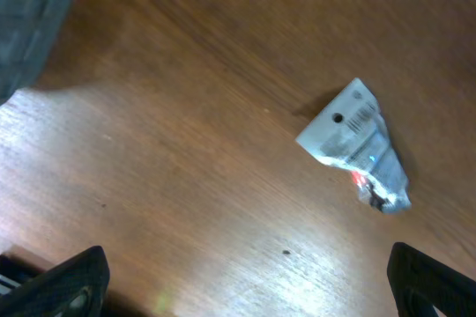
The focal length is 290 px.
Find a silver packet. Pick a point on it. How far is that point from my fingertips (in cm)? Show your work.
Where the fingertips would meet: at (248, 260), depth ≈ 9.5 cm
Silver packet: at (357, 146), depth ≈ 24.8 cm
Ahead = object depth - fingertip depth = 24.8 - 9.5 = 15.3 cm
Right of the fingertips ≈ 9.3 cm
Down from the fingertips ≈ -4.4 cm
Distance = √(ahead² + right² + down²) = √(15.3² + 9.3² + (-4.4)²) = 18.4 cm
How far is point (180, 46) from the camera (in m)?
0.25
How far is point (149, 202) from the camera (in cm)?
30.3
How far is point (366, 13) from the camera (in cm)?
23.9
